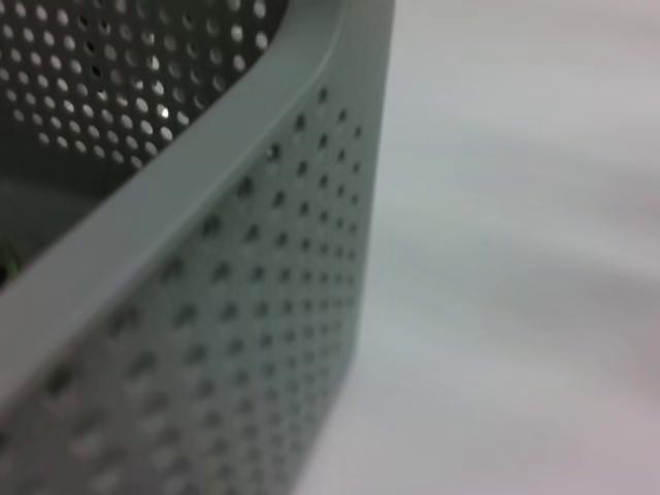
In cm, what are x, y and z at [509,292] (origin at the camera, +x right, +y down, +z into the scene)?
(8.1, 1.8, 27.3)

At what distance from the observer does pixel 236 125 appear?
0.081 metres

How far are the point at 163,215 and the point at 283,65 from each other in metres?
0.033

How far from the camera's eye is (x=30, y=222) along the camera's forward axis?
0.975ft

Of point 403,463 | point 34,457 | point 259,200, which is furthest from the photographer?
point 403,463

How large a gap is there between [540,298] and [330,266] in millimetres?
147

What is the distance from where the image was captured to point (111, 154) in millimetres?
279

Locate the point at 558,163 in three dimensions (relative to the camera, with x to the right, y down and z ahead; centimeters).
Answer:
(12.5, -4.7, 33.7)

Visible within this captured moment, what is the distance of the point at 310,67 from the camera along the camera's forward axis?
90 mm

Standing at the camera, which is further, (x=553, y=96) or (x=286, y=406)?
(x=553, y=96)

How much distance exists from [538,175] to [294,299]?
23.2 centimetres

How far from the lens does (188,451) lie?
109mm

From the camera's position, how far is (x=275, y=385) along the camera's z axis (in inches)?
5.61

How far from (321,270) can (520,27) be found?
1.220 ft

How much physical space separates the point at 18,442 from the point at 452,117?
33.6 centimetres

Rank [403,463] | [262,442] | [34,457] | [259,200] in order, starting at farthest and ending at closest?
1. [403,463]
2. [262,442]
3. [259,200]
4. [34,457]

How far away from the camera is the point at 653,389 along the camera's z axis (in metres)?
0.237

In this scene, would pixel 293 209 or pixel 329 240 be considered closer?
pixel 293 209

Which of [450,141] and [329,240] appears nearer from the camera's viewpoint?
[329,240]

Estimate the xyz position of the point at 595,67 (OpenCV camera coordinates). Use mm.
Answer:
(175, -119, 409)

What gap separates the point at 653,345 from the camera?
252 mm

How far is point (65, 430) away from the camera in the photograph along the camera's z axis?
76 mm

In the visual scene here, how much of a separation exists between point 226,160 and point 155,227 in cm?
1.3
